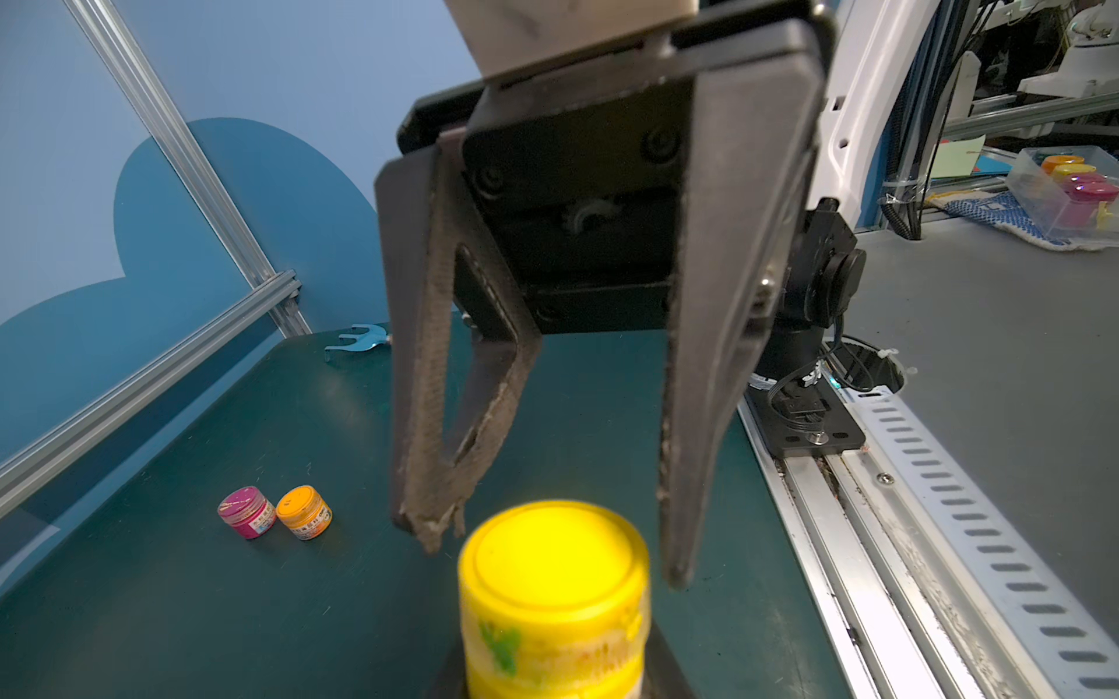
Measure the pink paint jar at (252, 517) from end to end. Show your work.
True size: about 4.3 cm
Opposite edges: (230, 493), (265, 531)
Size in the image = sqrt((265 - 230)^2 + (531 - 493)^2) = 52 px
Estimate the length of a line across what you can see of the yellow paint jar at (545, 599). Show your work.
True size: about 3.2 cm
Opposite edges: (460, 599), (649, 599)
Size in the image = 649 - 460 = 189 px
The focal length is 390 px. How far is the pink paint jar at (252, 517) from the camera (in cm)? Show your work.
Distance = focal length * true size / size in the image = 390 * 4.3 / 52 = 32.2 cm
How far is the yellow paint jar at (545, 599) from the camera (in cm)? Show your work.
Distance = focal length * true size / size in the image = 390 * 3.2 / 189 = 6.6 cm
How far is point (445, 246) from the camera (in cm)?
9.5
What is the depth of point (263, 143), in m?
0.554
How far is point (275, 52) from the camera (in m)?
0.494
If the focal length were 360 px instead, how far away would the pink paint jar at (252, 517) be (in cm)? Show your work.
Distance = focal length * true size / size in the image = 360 * 4.3 / 52 = 29.8 cm
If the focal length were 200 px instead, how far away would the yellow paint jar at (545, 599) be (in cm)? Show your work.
Distance = focal length * true size / size in the image = 200 * 3.2 / 189 = 3.4 cm
